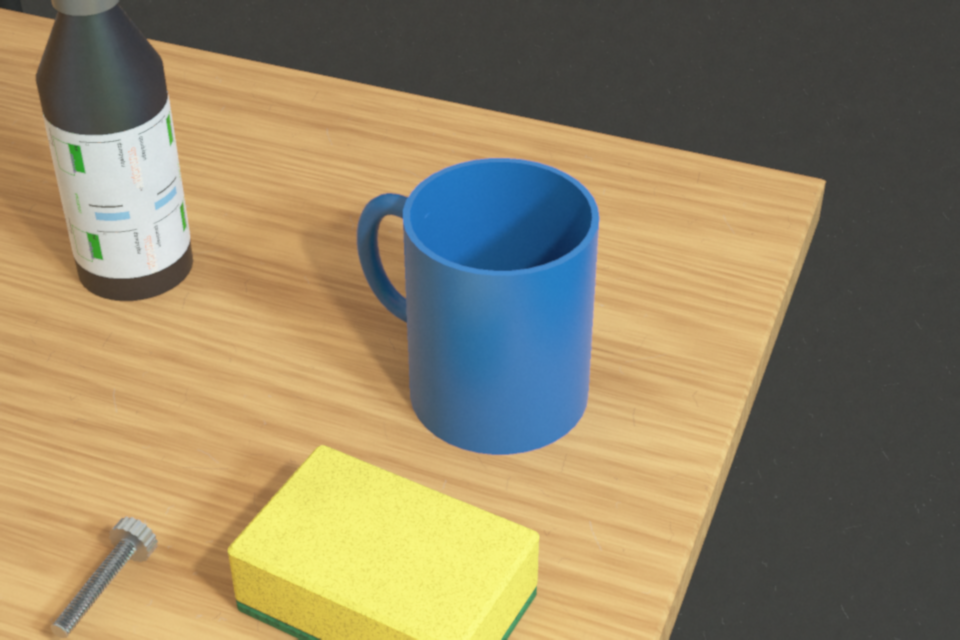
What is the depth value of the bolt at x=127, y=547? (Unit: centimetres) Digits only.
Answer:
62.9
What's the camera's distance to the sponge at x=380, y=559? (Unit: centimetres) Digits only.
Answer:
59.1
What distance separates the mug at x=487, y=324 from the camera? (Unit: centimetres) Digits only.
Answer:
63.7
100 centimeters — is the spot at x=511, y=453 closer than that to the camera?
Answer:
yes
